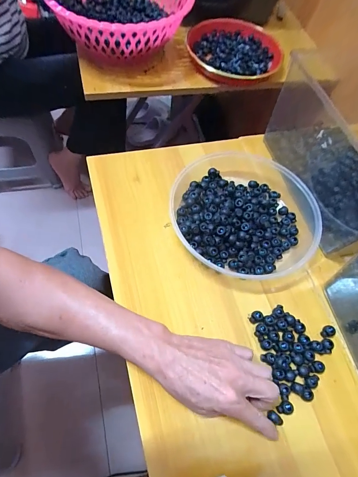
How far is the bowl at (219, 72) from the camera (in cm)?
63.4
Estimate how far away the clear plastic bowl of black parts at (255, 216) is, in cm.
43.1
